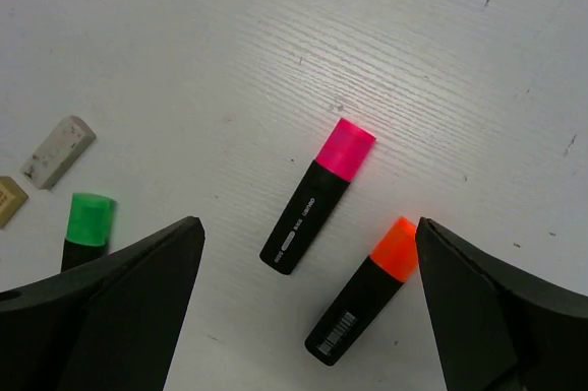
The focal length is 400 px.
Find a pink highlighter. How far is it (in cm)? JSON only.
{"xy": [317, 196], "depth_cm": 24.6}
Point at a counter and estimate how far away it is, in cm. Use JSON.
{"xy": [488, 85], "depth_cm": 24.5}
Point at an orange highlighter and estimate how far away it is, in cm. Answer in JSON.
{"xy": [363, 291], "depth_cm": 24.4}
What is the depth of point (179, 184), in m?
0.272
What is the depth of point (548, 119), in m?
0.240
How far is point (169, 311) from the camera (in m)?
0.120
